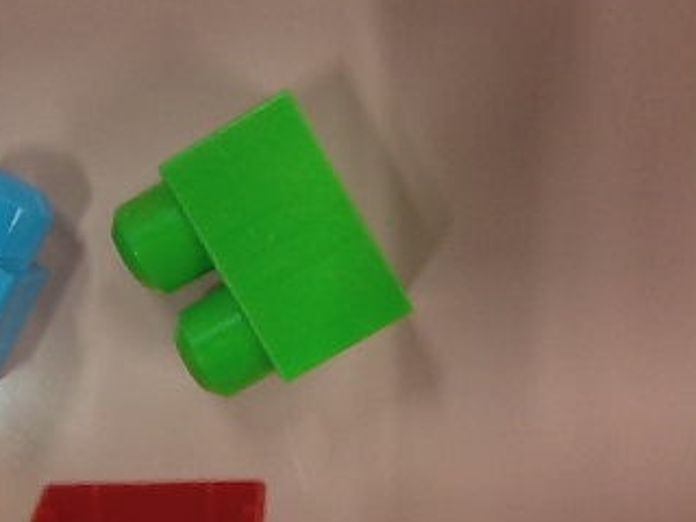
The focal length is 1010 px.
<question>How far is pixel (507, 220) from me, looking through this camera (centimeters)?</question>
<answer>roughly 28.7 cm</answer>
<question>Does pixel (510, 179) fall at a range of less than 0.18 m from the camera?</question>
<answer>no</answer>
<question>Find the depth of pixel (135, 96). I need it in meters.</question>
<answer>roughly 0.281 m</answer>
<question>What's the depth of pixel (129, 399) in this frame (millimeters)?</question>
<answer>roughly 285 mm</answer>
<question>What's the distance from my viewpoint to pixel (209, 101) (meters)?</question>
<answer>roughly 0.282 m</answer>
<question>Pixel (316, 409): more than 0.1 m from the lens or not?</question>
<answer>yes</answer>
